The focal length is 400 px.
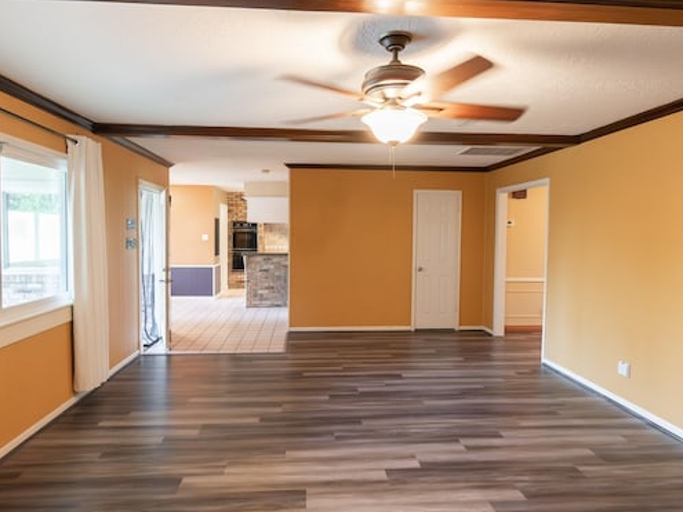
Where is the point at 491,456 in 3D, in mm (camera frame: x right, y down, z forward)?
(1016, 1354, 2809)

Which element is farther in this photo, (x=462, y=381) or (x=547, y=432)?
(x=462, y=381)

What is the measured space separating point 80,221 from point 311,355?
2.90 metres

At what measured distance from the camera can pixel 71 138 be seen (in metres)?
3.21

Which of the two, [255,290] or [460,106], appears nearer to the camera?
[460,106]

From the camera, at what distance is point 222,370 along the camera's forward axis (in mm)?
4399

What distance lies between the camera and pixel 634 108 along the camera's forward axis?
320cm

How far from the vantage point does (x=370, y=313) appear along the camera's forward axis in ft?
20.2

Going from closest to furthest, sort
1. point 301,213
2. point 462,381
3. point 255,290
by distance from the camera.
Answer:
point 462,381, point 301,213, point 255,290

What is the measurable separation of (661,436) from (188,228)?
27.5 feet

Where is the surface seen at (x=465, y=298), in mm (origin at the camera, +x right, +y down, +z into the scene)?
(1925, 659, 6352)

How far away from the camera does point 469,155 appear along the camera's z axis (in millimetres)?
5116

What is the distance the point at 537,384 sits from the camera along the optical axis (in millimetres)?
4166

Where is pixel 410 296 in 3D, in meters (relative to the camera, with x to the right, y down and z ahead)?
(1.04, 0.60, 6.19)

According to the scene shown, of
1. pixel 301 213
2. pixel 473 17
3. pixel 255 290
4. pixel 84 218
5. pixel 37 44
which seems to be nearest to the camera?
pixel 473 17

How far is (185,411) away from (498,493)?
2434 mm

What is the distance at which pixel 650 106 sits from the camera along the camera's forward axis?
3.15 m

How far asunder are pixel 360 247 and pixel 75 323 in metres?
3.78

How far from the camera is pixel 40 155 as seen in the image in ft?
9.70

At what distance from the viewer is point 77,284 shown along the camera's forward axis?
3.32 metres

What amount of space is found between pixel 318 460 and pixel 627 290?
297cm

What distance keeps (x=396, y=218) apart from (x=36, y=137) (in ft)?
14.7
